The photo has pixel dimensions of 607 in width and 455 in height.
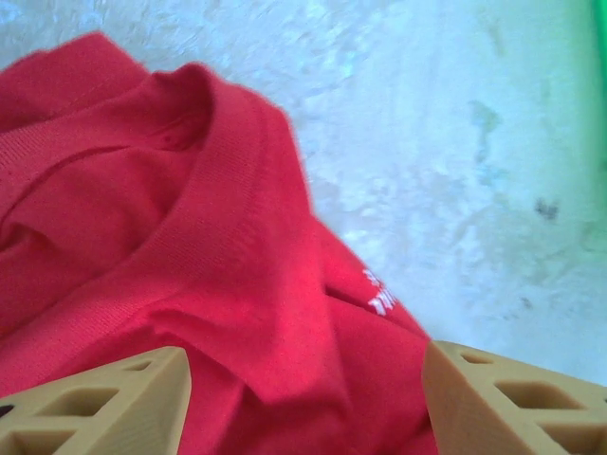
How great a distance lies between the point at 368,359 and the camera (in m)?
0.160

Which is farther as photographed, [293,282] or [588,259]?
[588,259]

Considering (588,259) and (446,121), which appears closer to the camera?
(446,121)

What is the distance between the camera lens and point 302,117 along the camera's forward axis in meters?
0.178

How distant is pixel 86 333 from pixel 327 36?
169 millimetres

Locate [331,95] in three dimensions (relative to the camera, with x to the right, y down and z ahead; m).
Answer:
(0.016, -0.066, 0.187)

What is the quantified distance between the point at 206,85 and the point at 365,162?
9.6 cm

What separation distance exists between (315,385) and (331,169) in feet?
0.331

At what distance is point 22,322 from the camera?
0.116 m

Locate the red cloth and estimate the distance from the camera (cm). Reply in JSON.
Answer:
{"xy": [190, 237], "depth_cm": 11.9}

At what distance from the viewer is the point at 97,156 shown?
0.119 m

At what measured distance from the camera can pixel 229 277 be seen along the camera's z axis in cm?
12.6

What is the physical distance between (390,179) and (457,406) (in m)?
0.144

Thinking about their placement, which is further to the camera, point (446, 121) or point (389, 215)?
point (446, 121)

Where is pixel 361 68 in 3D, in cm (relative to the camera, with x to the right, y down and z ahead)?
(3.3, -8.4, 19.7)

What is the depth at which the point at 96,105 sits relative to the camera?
126 mm

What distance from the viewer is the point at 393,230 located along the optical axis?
0.668 feet

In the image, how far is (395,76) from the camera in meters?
0.208
